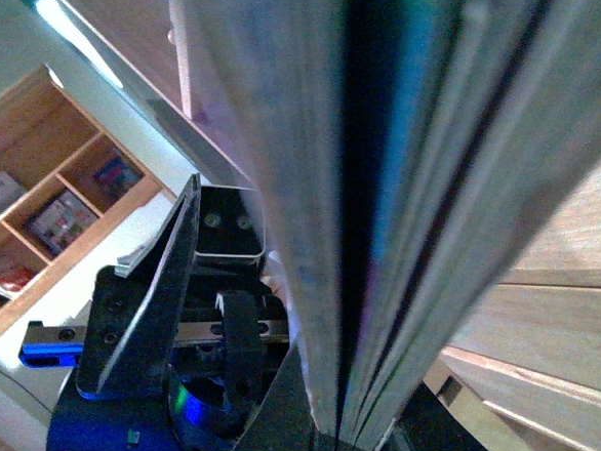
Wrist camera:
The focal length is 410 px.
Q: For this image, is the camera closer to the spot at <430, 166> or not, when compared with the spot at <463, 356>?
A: yep
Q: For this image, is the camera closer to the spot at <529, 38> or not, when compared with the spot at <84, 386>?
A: yep
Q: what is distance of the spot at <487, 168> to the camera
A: 6.0 cm
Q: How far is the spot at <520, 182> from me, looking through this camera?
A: 6.4 cm
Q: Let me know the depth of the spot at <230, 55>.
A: 6.1 cm
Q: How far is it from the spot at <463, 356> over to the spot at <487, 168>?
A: 56.6 cm
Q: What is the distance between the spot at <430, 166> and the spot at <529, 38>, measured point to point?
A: 2.5 cm
